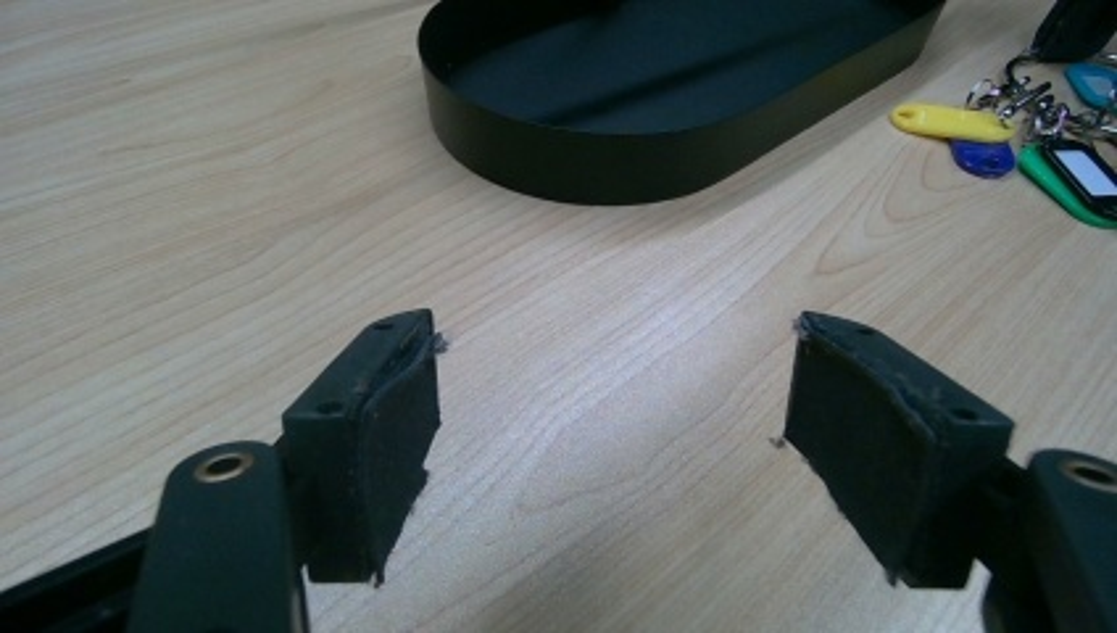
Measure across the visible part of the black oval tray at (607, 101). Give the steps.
Actual span ≈ 18.8 cm
Edge pixels: (428, 101), (846, 101)
Apparent span = 846 − 428 = 418 px
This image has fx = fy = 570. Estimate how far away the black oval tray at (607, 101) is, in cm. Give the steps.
Distance = focal length × actual span / apparent span = 570 × 18.8 / 418 = 25.6 cm
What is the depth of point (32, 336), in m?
0.176
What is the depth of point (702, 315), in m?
0.186
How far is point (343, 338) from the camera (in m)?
0.178
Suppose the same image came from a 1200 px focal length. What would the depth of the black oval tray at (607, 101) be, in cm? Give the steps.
Distance = focal length × actual span / apparent span = 1200 × 18.8 / 418 = 54.0 cm
